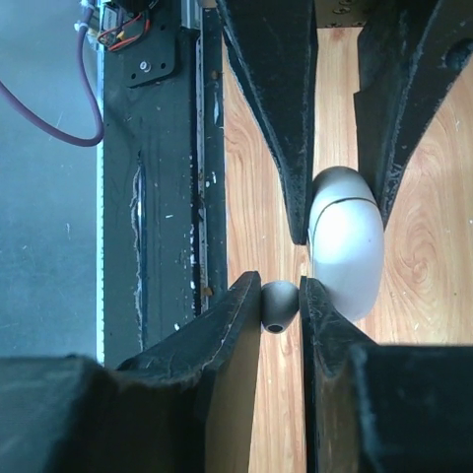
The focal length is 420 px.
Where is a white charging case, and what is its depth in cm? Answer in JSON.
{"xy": [346, 246], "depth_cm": 12.9}
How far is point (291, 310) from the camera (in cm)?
13.9
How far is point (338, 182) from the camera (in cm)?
13.8
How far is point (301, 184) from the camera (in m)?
0.134
